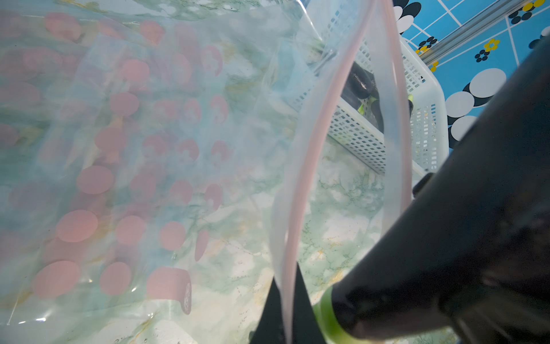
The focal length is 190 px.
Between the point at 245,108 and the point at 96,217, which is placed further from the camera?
the point at 245,108

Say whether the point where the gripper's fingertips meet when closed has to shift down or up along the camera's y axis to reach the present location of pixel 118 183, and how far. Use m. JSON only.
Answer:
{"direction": "up", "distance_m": 0.028}

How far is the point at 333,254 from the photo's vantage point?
12.51 inches

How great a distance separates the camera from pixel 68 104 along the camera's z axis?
0.667ft

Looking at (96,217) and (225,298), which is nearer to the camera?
(96,217)

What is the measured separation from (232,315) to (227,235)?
85 millimetres

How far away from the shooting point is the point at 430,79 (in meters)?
0.445

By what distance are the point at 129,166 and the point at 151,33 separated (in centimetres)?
17.6

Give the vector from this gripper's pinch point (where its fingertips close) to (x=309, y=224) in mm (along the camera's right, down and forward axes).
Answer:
(41, 45, 215)

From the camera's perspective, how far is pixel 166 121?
0.245m

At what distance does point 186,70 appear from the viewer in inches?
10.80

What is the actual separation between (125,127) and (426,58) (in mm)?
902

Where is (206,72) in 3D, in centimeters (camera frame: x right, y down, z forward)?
(-11.7, -12.6, 28.8)

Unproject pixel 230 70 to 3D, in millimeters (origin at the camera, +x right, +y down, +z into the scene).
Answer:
(-87, -138, 310)

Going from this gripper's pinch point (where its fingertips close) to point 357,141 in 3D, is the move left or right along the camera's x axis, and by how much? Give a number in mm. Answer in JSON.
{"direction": "right", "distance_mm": 136}

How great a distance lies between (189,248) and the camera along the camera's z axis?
22.3 centimetres

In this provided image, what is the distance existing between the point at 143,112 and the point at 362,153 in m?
0.368

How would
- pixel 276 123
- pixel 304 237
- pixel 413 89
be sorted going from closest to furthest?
pixel 304 237, pixel 276 123, pixel 413 89

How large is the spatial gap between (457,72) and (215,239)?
2.824ft

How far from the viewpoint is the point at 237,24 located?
1.118 ft

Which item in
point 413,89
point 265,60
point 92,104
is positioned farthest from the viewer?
point 413,89

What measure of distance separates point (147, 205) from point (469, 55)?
92.5 centimetres

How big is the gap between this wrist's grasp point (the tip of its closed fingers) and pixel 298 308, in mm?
30

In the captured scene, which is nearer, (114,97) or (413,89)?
(114,97)

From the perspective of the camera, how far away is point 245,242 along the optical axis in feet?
0.838

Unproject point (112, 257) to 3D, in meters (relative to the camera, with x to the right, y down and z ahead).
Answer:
(-0.171, 0.089, 0.191)

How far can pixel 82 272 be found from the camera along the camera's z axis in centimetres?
17.9
